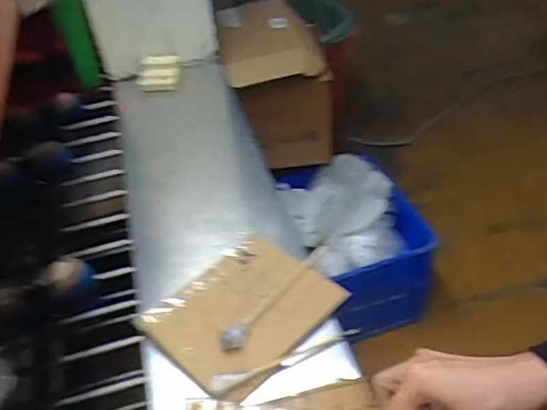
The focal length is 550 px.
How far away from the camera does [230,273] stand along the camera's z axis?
0.745 m

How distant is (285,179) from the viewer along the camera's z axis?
5.266 ft

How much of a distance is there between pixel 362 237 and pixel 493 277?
66.3 centimetres

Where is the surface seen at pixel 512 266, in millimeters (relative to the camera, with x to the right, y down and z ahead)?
(810, 208, 1890)

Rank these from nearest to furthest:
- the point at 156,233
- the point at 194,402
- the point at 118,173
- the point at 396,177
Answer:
the point at 194,402 < the point at 156,233 < the point at 118,173 < the point at 396,177

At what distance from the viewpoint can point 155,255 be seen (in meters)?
0.828

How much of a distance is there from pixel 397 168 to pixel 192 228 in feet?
4.831

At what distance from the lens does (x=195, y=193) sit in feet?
2.937

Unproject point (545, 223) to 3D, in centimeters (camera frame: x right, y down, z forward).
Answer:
(95.7, 6.5, 196.6)

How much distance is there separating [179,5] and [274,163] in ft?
1.841

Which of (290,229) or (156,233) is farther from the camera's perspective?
(290,229)

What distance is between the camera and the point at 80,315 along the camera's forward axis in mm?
771

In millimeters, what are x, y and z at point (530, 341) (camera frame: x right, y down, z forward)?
(755, 402, 1642)

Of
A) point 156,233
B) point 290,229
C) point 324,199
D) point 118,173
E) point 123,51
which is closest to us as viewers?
point 156,233

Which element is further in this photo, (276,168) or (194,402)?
(276,168)

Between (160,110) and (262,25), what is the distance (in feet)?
1.615

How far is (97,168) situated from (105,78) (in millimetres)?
293

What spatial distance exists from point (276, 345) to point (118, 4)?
2.547 ft

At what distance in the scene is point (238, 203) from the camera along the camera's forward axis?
34.14 inches

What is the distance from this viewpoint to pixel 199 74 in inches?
47.11

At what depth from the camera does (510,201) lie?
2.172 m

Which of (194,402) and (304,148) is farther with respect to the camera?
(304,148)

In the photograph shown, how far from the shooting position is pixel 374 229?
1.456 meters
